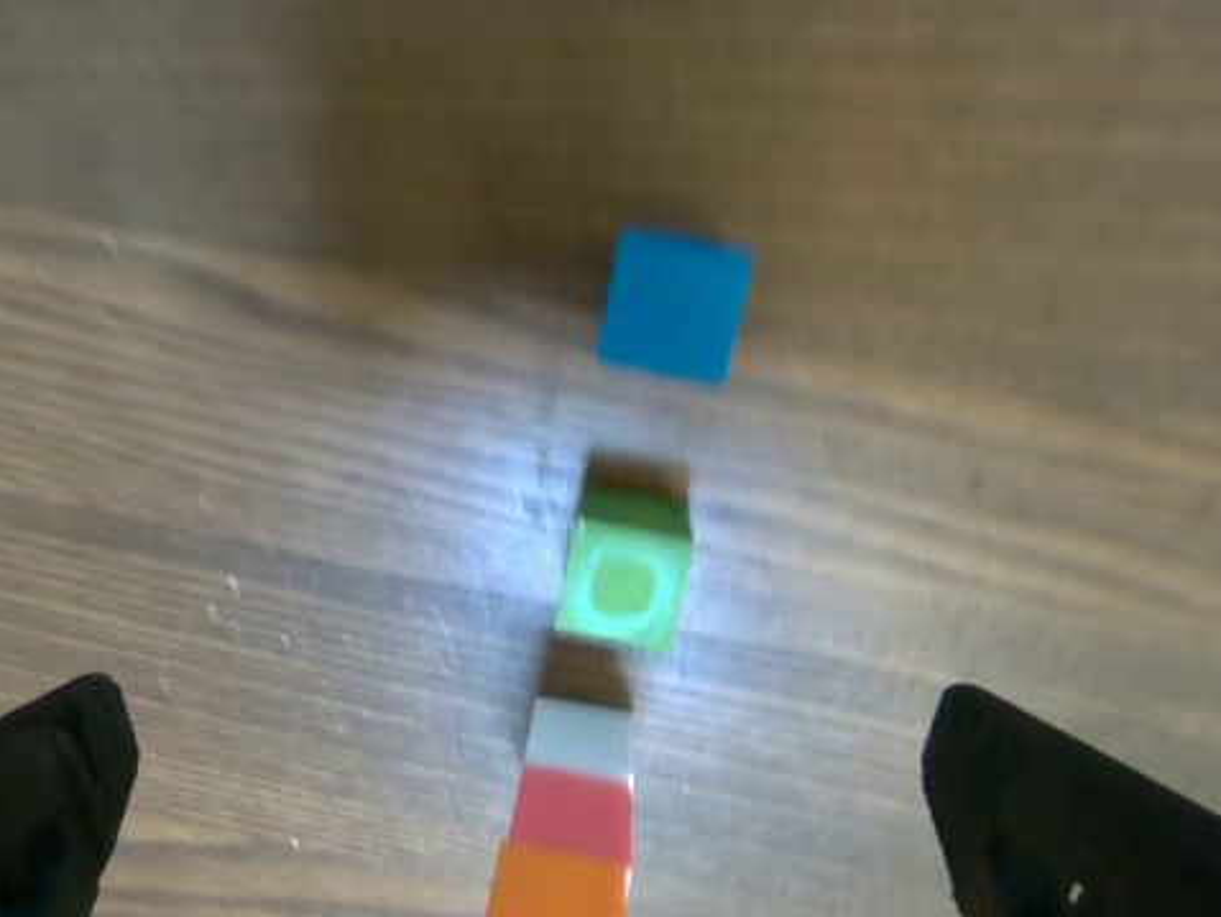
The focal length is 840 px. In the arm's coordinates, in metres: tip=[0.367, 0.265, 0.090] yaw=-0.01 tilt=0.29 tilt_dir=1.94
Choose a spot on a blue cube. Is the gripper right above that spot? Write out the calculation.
Blue cube: at (683, 277)
Where the gripper would land: (571, 520)
Gap right in the image ≈ 0.020 m
Gap up in the image ≈ 0.052 m
Image right, in the arm's axes = (cos(yaw), sin(yaw)) = (cos(-0.01), sin(-0.01)) = (1.000, -0.010)
Image up, in the arm's axes = (-sin(yaw), cos(yaw)) = (0.010, 1.000)
Move = gap right × image right + gap up × image up = 0.020 × (1.000, -0.010) + 0.052 × (0.010, 1.000) = (0.021, 0.052) m
Target = tip + move = (0.367, 0.265) + (0.021, 0.052) = (0.388, 0.317) m
Distance to move = √(0.021² + 0.052²) = 0.056 m
Lined up (within 0.02 m)? 0.056 ≥ 0.02, so no
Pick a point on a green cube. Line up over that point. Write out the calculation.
Green cube: at (632, 535)
Where the gripper would land: (571, 520)
Gap right in the image ≈ 0.014 m
Gap up in the image ≈ -0.001 m
Image right, in the arm's axes = (cos(yaw), sin(yaw)) = (cos(-0.01), sin(-0.01)) = (1.000, -0.010)
Image up, in the arm's axes = (-sin(yaw), cos(yaw)) = (0.010, 1.000)
Move = gap right × image right + gap up × image up = 0.014 × (1.000, -0.010) + (-0.001) × (0.010, 1.000) = (0.014, -0.001) m
Target = tip + move = (0.367, 0.265) + (0.014, -0.001) = (0.381, 0.264) m
Distance to move = √(0.014² + (-0.001)²) = 0.014 m
Lined up already (within 0.02 m)? 0.014 < 0.02, so yes
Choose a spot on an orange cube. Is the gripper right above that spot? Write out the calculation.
Orange cube: at (540, 869)
Where the gripper would land: (571, 520)
Gap right in the image ≈ 0.000 m
Gap up in the image ≈ -0.060 m
Image right, in the arm's axes = (cos(yaw), sin(yaw)) = (cos(-0.01), sin(-0.01)) = (1.000, -0.010)
Image up, in the arm's axes = (-sin(yaw), cos(yaw)) = (0.010, 1.000)
Move = gap right × image right + gap up × image up = 0.000 × (1.000, -0.010) + (-0.060) × (0.010, 1.000) = (-0.001, -0.060) m
Target = tip + move = (0.367, 0.265) + (-0.001, -0.060) = (0.366, 0.205) m
Distance to move = √((-0.001)² + (-0.060)²) = 0.060 m
Lined up (within 0.02 m)? 0.060 ≥ 0.02, so no
